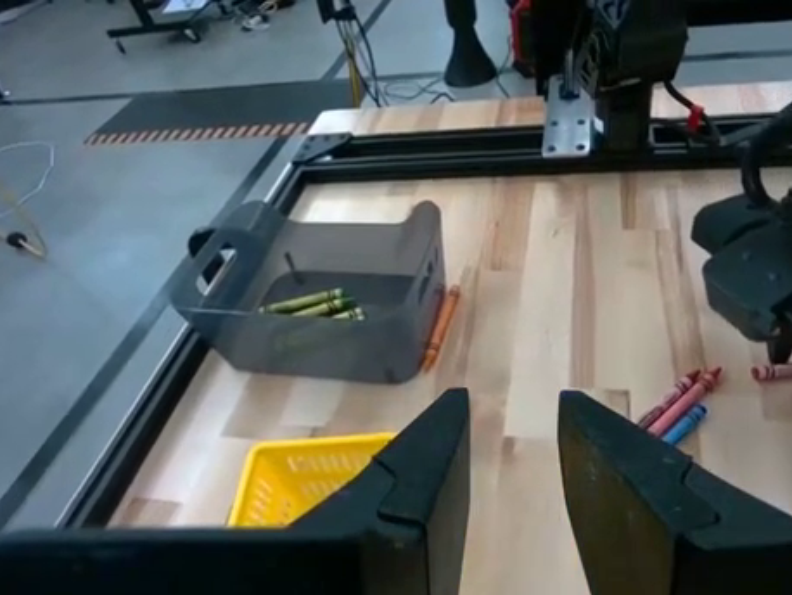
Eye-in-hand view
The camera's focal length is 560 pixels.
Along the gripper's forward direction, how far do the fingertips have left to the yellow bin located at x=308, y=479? Approximately 20.9cm.
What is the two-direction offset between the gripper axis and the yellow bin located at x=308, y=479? You'd move 11.3cm to the left and 16.9cm down.
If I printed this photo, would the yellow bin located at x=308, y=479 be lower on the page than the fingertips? Yes.
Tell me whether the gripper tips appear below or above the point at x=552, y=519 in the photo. In the photo, the gripper tips are above the point at x=552, y=519.
